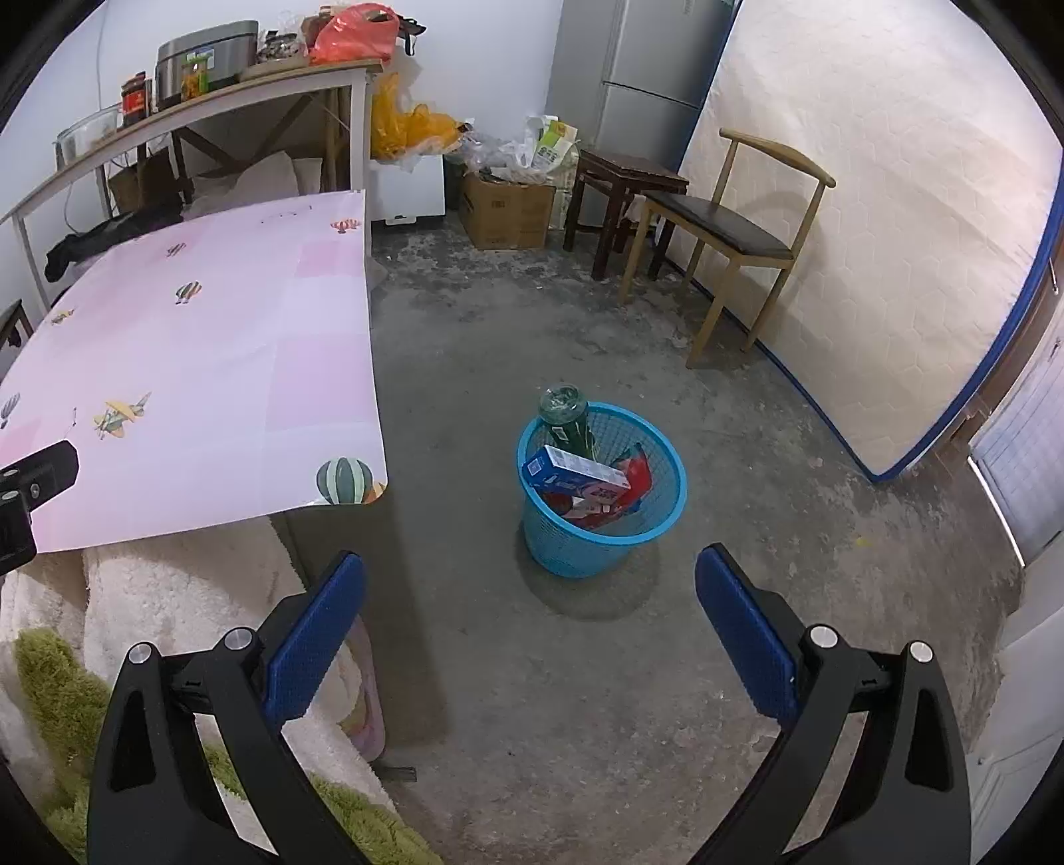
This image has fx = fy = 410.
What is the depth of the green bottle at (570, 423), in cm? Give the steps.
Physical span ≈ 5.6 cm
Endpoints: (548, 428), (587, 420)
Span in pixels = √((587 - 548)² + (428 - 420)²) = 40 px
Distance from the camera = focal length × physical span / span in pixels = 410 × 5.6 / 40 = 57.4 cm
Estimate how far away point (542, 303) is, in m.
1.247
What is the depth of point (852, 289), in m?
0.888
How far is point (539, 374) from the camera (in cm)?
101.5
